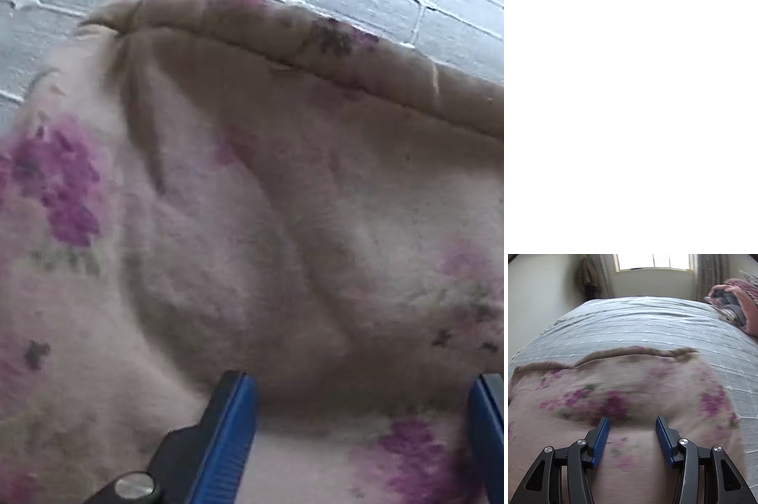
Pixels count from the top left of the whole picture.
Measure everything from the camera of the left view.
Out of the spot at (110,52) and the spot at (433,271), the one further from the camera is the spot at (110,52).
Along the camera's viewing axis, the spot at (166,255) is 5 in out.
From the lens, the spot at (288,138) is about 5 in away.
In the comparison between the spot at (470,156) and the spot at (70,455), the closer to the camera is the spot at (70,455).
